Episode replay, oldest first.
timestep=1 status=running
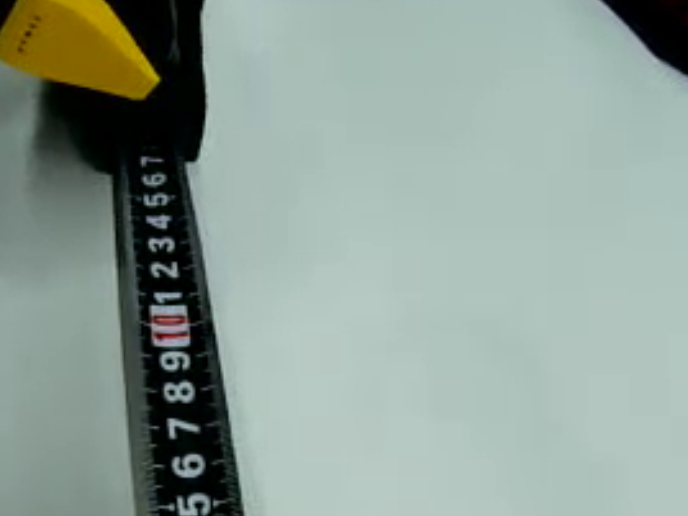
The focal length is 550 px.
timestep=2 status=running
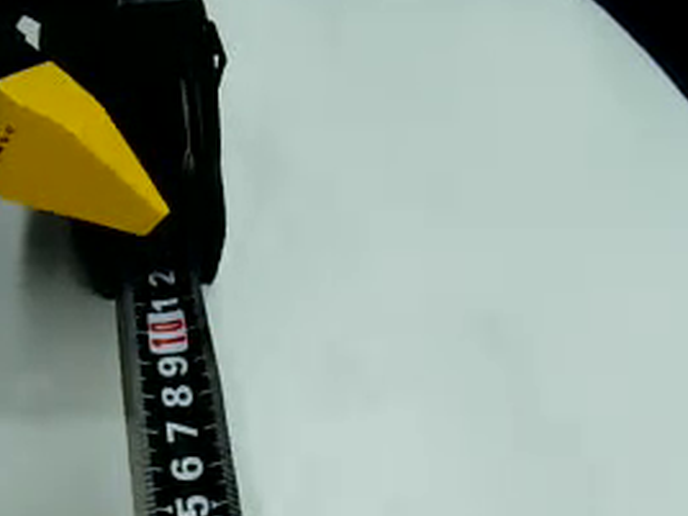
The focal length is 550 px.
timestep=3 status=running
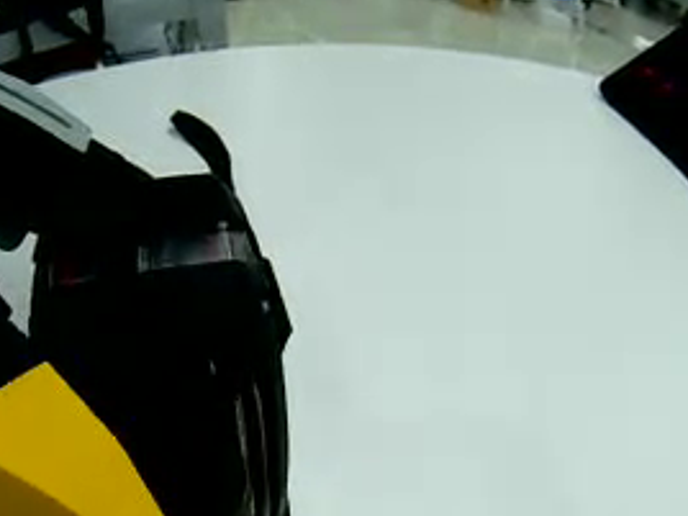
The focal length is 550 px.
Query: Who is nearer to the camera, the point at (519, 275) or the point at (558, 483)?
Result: the point at (558, 483)
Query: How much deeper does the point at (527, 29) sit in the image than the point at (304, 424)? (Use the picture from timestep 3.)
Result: 322 cm
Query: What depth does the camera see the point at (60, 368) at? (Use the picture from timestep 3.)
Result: 8 cm
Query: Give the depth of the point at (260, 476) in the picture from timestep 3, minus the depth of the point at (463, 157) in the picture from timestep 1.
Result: -13 cm
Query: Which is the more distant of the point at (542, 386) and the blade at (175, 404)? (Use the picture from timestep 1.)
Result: the point at (542, 386)
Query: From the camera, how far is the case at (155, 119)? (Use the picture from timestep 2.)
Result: 14 cm
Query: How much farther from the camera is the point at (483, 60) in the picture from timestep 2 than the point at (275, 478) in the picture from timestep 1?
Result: 15 cm
